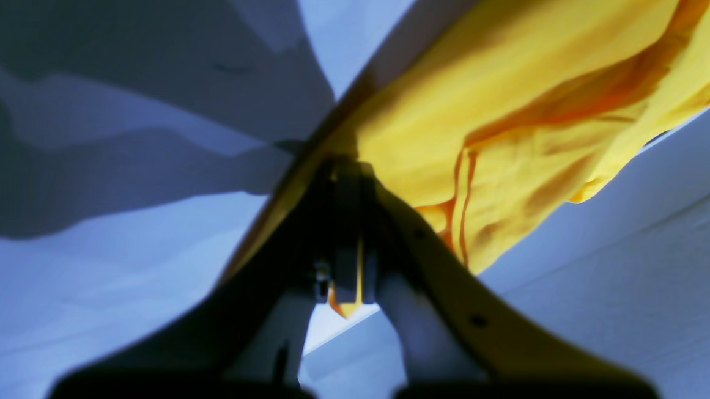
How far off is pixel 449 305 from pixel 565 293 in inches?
25.90

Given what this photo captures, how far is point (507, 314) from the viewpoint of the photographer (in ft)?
0.198

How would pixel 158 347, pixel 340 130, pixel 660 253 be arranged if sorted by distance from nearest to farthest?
pixel 158 347
pixel 340 130
pixel 660 253

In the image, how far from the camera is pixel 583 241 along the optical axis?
571 mm

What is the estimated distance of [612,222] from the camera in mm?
544

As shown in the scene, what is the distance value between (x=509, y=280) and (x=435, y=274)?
660mm

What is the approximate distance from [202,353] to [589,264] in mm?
674

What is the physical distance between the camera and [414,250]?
7.7 centimetres

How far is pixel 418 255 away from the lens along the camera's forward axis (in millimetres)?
76

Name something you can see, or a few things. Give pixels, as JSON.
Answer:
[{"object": "T-shirt", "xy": [511, 105]}]

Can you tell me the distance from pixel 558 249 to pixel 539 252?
0.103ft

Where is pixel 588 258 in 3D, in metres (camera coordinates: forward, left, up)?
(0.569, -0.397, -0.100)

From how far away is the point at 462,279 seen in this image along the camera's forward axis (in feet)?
0.226

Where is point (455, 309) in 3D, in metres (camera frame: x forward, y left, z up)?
(0.061, -0.018, -0.020)

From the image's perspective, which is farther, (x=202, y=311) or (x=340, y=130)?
(x=340, y=130)

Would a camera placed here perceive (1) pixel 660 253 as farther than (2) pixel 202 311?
Yes

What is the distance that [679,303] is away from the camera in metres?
0.506

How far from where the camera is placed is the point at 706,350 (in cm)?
49.2
